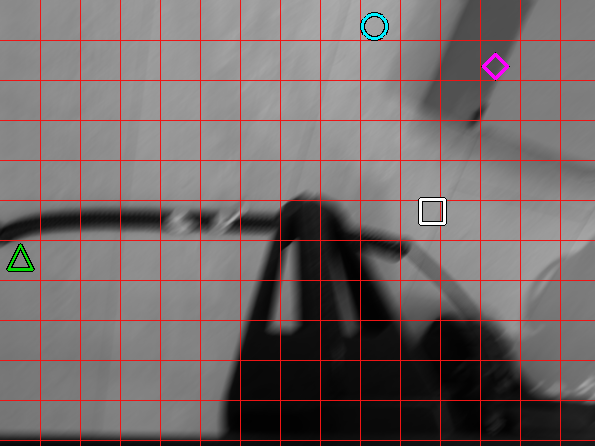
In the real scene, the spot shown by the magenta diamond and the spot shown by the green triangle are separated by 23.5 inches, point to point.
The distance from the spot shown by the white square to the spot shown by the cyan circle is 9.4 inches.
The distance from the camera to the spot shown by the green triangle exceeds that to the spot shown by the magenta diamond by 6.0 inches.
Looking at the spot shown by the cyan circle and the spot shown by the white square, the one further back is the spot shown by the white square.
